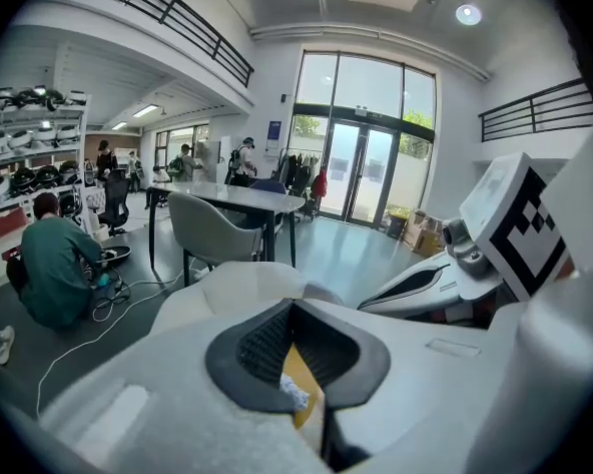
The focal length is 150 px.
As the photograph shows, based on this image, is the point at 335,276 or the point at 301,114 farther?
the point at 301,114

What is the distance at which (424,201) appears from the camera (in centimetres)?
296.2

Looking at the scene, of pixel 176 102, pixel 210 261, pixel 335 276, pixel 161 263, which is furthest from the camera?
pixel 176 102

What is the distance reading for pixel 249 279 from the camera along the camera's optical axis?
0.616 metres

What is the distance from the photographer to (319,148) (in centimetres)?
318.6

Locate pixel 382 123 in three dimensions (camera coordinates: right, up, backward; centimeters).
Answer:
(199.2, 254.4, -267.8)

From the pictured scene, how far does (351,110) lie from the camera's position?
271.5 centimetres

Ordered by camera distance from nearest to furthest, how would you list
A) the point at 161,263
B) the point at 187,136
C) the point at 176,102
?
1. the point at 161,263
2. the point at 176,102
3. the point at 187,136

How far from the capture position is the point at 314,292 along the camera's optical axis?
706 millimetres

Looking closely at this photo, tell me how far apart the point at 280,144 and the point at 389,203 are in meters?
2.914

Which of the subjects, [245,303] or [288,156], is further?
[288,156]

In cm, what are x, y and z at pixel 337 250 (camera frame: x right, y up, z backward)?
(61.7, -20.1, -227.0)

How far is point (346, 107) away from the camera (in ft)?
8.893

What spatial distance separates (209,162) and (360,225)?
4034 millimetres

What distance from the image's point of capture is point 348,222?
12.052 feet

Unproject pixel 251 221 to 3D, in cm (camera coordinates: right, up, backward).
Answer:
(-35.7, 11.9, -117.5)

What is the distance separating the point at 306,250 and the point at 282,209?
1.442m

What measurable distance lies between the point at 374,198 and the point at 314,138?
6.624 ft

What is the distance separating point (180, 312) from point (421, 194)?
14.800 feet

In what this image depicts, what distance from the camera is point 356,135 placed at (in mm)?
2947

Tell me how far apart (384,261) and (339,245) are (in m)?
0.748

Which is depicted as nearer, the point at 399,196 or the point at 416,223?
the point at 416,223

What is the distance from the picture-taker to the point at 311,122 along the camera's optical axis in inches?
118.30
